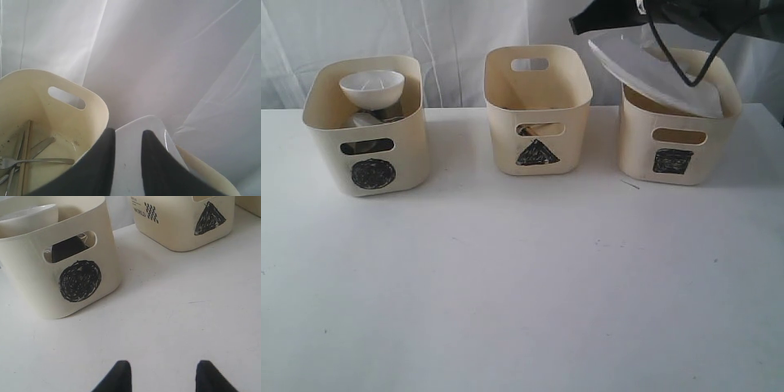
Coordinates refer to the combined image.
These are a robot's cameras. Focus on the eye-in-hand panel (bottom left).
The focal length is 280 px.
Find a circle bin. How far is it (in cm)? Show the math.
Location: (24, 278)
Endpoints: (2, 268), (113, 233)
Apparent size = √((113 - 2)² + (268 - 233)²) = 116 px
Physical size ≈ 15.8 cm
Depth = focal length × physical size / apparent size = 280 × 15.8 / 116 = 38.1 cm
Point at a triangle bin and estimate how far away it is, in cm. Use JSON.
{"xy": [172, 227], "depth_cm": 51.9}
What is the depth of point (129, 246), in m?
0.624
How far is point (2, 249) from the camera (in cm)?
35.0
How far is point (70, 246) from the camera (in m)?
0.413
